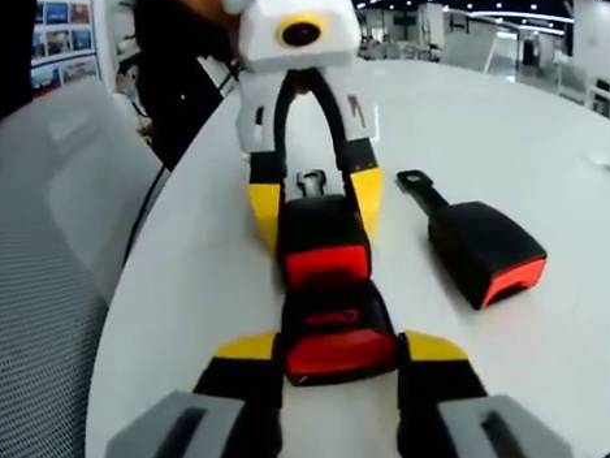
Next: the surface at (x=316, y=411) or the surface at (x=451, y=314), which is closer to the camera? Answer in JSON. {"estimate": "surface at (x=316, y=411)"}
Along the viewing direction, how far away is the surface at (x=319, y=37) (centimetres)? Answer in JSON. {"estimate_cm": 12.5}
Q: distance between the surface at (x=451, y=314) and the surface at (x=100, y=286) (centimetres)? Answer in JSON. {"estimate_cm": 27.4}
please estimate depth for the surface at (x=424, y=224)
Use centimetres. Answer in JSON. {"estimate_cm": 19.3}
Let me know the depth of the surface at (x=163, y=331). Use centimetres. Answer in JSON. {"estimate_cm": 14.9}
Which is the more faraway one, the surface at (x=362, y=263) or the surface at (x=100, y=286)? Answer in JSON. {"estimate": "surface at (x=100, y=286)"}
